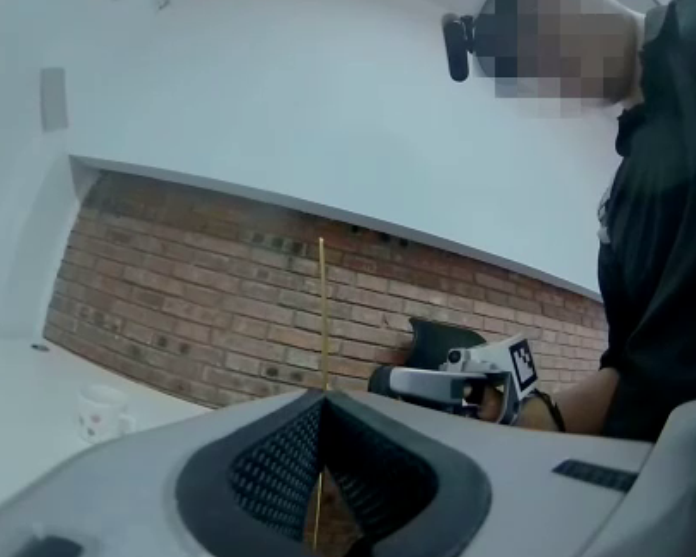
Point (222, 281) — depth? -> It's 769 millimeters away.
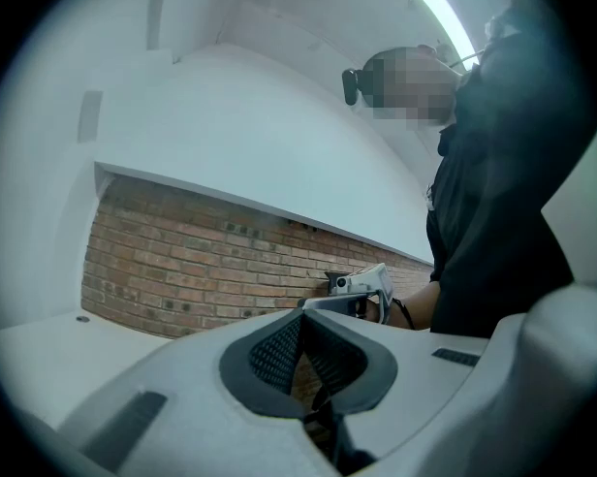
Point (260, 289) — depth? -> It's 712 millimeters away.
